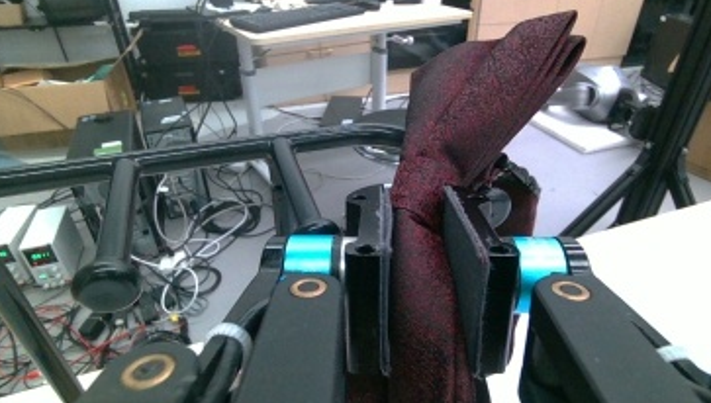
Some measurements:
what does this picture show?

a robot gripper holding a bunched-up piece of dark red and black fabric in a cluttered lab-like room.

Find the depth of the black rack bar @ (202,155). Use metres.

It's about 0.13 m away.

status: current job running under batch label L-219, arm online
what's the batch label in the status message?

the batch label is L-219.

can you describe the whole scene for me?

a black gripper with shiny blue parts is pinching a dark red speckled cloth above a white surface. black metal bars run across the left side, and behind them the grey floor is covered in tangled cables and equipment. further back there's a light-coloured desk with a keyboard on it and a cardboard box off to the left.

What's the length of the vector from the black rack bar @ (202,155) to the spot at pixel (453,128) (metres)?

About 0.07 m, straight-line.

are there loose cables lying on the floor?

yes, lots of them

